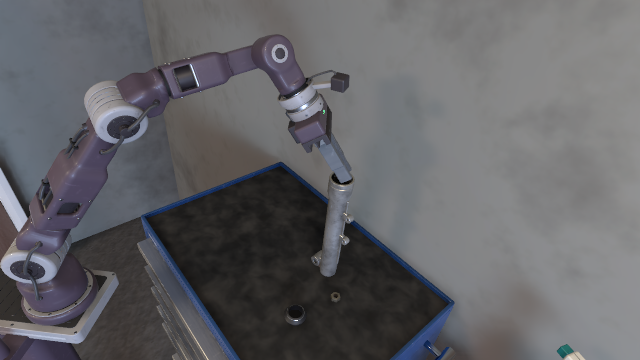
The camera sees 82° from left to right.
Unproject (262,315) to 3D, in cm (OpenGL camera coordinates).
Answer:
(-12.3, -29.0, -78.9)

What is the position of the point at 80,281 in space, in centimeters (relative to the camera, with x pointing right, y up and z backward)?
(-47.5, -20.1, -73.2)

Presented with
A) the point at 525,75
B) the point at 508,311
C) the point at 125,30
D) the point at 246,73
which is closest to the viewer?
the point at 525,75

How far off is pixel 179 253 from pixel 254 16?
691 millimetres

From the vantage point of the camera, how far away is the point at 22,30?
1487mm

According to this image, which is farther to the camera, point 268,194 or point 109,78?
point 109,78

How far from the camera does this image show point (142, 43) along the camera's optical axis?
1806 millimetres

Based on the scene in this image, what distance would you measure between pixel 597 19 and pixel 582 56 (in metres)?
0.047

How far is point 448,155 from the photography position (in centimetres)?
72.8

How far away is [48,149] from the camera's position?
177.3 cm

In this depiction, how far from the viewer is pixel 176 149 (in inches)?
82.98

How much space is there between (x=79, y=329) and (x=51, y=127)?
140.5 cm

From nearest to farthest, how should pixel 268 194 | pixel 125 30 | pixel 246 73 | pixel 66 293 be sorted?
pixel 66 293
pixel 268 194
pixel 246 73
pixel 125 30

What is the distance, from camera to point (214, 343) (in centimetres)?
76.4

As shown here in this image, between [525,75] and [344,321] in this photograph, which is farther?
[344,321]

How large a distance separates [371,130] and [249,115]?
58.0 centimetres

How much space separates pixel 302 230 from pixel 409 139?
1.276ft

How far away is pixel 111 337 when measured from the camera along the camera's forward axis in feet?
5.549

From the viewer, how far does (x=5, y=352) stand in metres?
0.673

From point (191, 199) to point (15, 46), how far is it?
1144 mm

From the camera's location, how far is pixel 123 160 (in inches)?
80.68

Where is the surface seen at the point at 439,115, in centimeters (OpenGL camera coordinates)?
(23.0, 12.4, -71.2)

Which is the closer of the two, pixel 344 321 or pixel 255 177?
pixel 344 321
